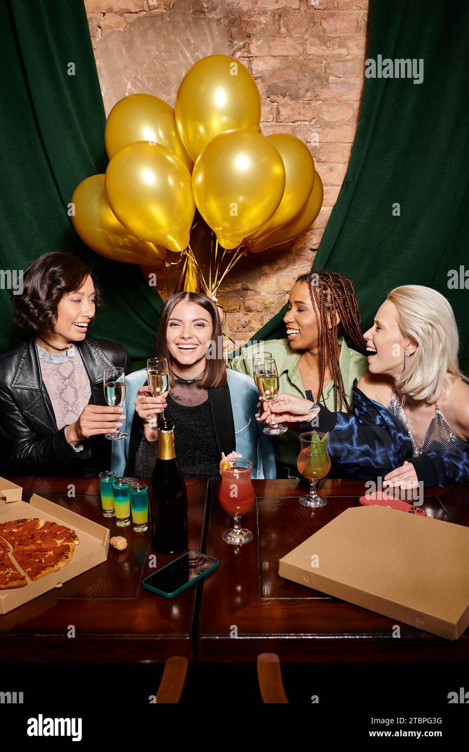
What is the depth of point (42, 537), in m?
1.341
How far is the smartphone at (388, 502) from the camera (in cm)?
157.9
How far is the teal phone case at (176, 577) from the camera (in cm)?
122.8
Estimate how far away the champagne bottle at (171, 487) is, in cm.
136.8
